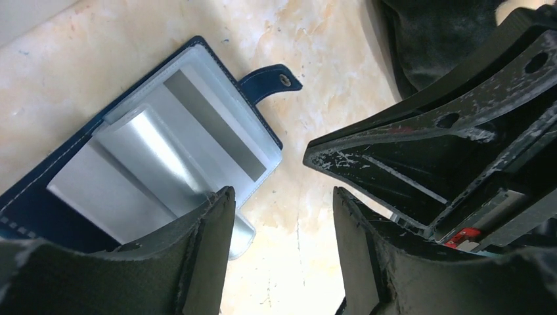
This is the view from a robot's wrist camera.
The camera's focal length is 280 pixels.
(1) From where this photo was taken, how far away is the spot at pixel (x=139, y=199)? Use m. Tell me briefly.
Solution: Close to 0.133 metres.
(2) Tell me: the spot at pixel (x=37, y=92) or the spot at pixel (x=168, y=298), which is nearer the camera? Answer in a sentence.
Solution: It looks like the spot at pixel (x=168, y=298) is nearer.
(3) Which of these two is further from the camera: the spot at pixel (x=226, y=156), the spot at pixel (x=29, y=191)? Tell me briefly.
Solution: Farther: the spot at pixel (x=226, y=156)
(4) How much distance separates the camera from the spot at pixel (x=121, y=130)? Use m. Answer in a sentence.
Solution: It's roughly 0.121 metres from the lens.
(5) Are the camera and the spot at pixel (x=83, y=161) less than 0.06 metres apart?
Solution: No.
